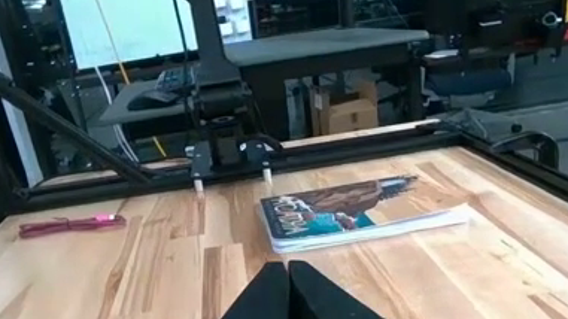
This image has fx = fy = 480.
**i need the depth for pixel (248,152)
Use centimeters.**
77.1 cm or so.

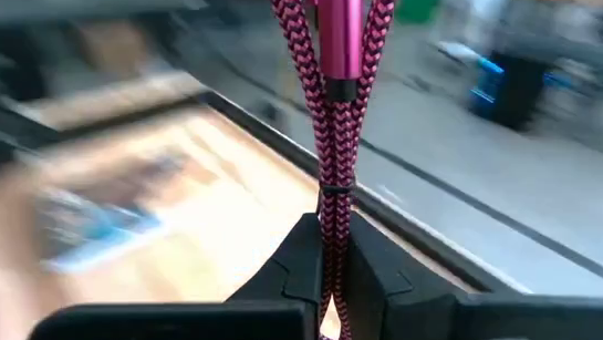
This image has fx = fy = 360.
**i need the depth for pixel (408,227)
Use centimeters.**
43.2 cm or so.

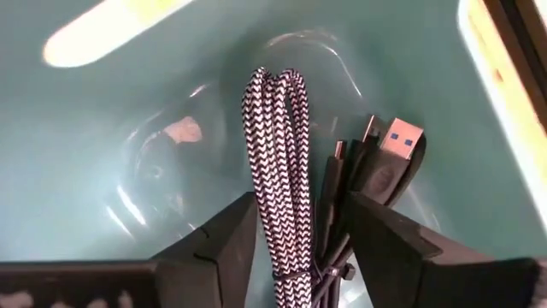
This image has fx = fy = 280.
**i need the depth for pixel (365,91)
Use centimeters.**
13.2 cm or so.

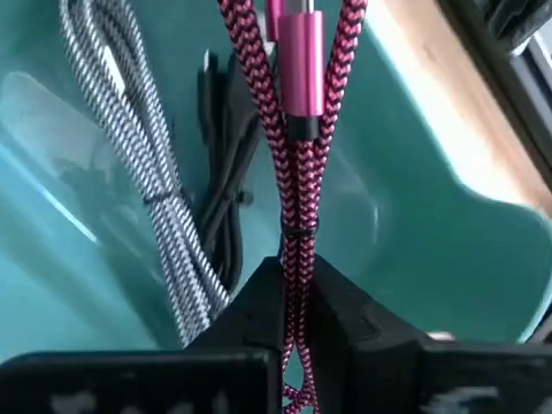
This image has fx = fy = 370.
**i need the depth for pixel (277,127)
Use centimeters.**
7.8 cm or so.

